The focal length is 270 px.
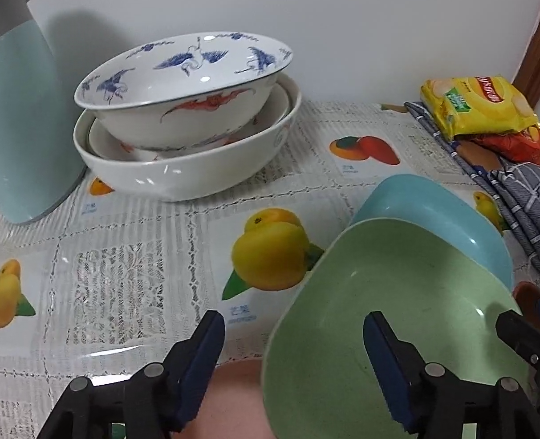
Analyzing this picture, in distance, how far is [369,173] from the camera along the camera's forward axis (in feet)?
0.835

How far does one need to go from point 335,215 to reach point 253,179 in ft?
0.254

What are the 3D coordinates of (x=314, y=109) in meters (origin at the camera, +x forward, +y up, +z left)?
(0.334, 0.145, -0.055)

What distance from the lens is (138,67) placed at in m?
0.227

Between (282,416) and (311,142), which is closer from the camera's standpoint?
(282,416)

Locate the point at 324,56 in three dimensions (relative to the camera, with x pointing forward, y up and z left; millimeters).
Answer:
(316, 221, -68)

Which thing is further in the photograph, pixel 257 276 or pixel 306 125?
pixel 306 125

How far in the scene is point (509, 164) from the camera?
1.017ft

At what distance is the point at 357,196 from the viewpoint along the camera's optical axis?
23.2 centimetres

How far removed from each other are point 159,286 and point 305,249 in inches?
4.11

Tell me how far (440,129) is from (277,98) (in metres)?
0.247

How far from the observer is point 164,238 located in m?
0.195

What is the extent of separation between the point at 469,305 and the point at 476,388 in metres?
0.091

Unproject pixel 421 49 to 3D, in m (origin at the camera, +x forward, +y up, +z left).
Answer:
(0.321, 0.276, -0.227)

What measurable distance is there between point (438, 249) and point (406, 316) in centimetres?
4.3

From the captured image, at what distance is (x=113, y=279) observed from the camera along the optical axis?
17.1 centimetres

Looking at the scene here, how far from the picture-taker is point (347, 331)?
123mm

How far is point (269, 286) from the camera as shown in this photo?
0.172 metres

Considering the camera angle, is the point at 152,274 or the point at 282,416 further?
the point at 152,274

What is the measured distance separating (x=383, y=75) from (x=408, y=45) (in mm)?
69

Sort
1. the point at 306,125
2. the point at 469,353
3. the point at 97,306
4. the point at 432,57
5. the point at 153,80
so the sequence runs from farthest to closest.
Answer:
the point at 432,57 → the point at 306,125 → the point at 153,80 → the point at 97,306 → the point at 469,353

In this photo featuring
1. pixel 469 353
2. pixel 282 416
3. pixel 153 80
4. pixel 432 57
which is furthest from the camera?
pixel 432 57

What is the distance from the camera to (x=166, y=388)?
2.57 inches
